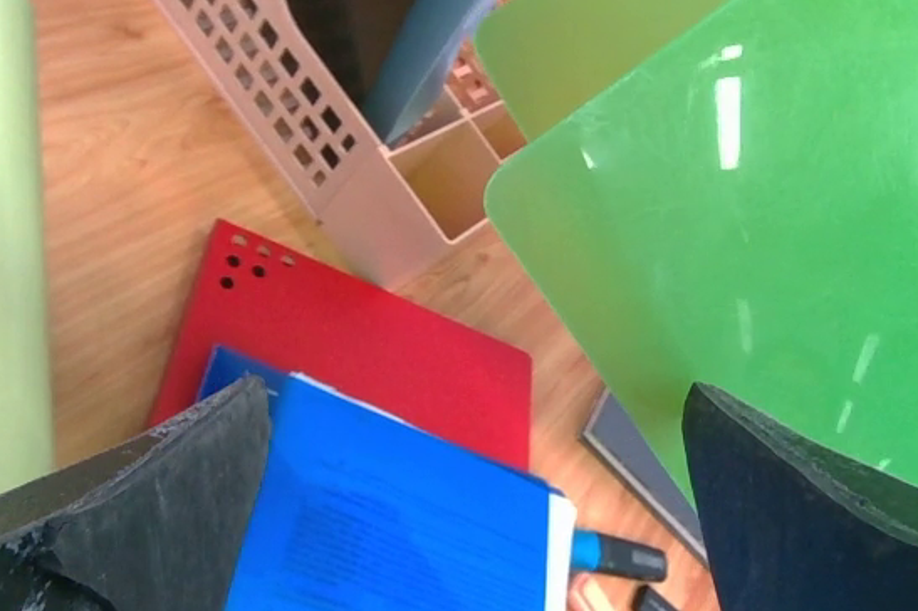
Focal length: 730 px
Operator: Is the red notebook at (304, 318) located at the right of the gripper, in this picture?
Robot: No.
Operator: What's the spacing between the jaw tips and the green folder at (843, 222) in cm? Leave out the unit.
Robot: 8.5
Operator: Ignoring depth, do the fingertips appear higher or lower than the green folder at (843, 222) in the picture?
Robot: Lower.
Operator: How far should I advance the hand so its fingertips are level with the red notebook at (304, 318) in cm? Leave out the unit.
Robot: 18.2
